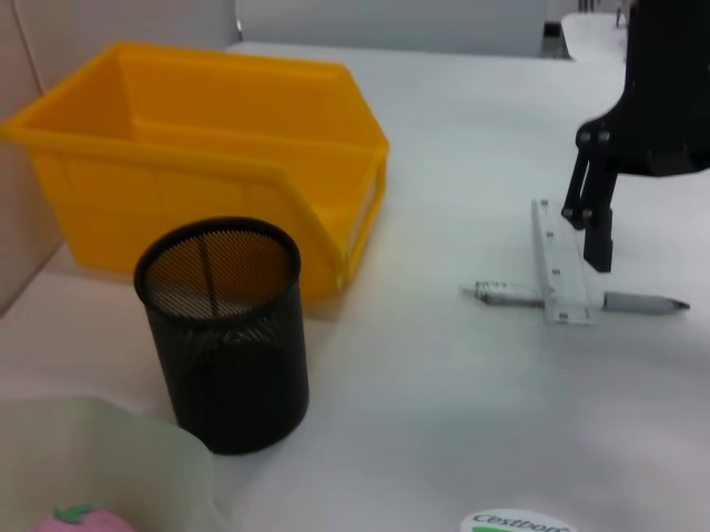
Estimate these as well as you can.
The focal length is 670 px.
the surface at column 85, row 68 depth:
49 cm.
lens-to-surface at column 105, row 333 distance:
45 cm.
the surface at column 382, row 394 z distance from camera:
41 cm.
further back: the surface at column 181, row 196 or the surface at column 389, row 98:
The surface at column 389, row 98.
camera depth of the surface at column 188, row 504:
30 cm.
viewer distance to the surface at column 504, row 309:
46 cm.
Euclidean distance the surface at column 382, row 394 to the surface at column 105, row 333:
19 cm.
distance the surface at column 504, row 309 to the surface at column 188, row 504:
25 cm.
